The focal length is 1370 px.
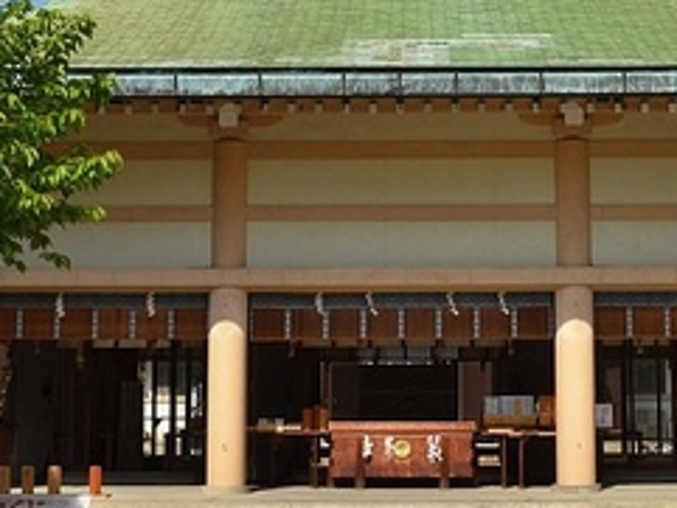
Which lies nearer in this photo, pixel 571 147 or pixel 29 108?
pixel 29 108

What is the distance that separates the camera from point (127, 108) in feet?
56.0

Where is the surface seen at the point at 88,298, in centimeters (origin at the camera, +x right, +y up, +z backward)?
(-318, -57, -1763)

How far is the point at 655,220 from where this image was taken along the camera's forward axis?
17.3 meters

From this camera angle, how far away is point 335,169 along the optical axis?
17.6 m

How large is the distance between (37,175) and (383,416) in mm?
13836

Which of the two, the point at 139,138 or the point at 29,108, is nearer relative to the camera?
the point at 29,108

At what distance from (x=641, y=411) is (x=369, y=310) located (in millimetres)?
7209

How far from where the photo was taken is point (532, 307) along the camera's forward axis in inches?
683

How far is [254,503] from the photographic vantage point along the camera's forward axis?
52.8ft

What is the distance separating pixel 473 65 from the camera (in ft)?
53.4

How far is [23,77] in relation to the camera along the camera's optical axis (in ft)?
30.1

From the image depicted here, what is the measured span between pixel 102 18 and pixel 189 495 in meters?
6.89

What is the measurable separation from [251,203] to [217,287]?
3.85 feet

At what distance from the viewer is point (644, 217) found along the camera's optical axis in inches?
683

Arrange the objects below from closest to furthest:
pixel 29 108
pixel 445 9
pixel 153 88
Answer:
pixel 29 108
pixel 153 88
pixel 445 9

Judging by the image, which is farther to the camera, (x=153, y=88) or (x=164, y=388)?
(x=164, y=388)

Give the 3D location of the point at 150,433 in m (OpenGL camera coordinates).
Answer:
(-3.05, -2.91, -22.48)

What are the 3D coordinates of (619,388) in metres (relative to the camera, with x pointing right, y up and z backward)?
(4.66, -2.23, -22.66)

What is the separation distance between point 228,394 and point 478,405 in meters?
4.70

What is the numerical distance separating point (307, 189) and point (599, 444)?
6837mm

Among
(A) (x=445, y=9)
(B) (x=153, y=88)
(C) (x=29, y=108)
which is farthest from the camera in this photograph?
(A) (x=445, y=9)

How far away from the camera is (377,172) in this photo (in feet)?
57.7
